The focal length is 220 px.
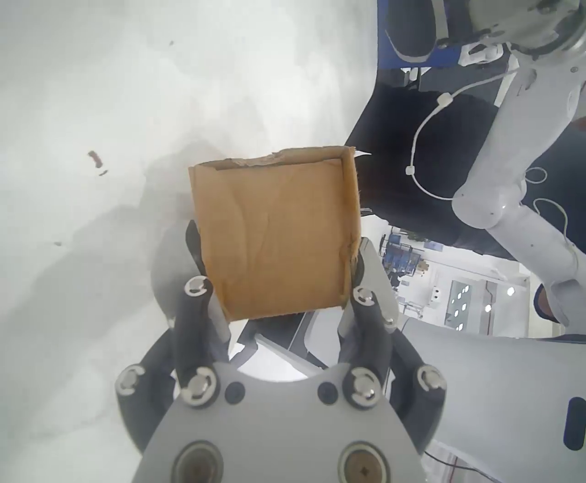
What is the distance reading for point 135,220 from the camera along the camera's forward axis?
0.12 meters

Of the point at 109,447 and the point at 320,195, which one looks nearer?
the point at 320,195

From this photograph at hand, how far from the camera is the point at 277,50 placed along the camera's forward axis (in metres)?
0.18

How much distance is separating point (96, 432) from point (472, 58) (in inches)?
138.55

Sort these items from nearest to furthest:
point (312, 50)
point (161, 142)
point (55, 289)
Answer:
point (55, 289) < point (161, 142) < point (312, 50)

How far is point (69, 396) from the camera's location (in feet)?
0.37

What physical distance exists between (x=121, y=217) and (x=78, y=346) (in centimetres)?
7.5

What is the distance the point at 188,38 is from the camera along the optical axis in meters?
0.12

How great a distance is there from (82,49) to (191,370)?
0.14 m

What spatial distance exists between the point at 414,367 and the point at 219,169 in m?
0.12

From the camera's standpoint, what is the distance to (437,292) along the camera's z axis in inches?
190.46

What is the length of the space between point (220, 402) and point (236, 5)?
0.22 m

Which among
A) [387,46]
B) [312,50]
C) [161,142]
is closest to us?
[161,142]

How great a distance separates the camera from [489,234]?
53.9 cm

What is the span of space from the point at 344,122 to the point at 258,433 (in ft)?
1.33

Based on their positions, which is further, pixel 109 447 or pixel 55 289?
pixel 109 447

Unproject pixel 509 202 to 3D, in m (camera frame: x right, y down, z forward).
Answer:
(0.448, -0.076, 0.406)

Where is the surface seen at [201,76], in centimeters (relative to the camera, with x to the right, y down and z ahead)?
(-5.2, -10.5, 13.4)

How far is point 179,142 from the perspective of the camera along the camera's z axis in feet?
0.44

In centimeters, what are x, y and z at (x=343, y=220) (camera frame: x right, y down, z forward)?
(2.9, -1.0, 11.0)

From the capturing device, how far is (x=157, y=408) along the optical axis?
6.4cm

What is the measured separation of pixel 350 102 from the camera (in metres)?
0.36

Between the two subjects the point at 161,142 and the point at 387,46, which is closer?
the point at 161,142
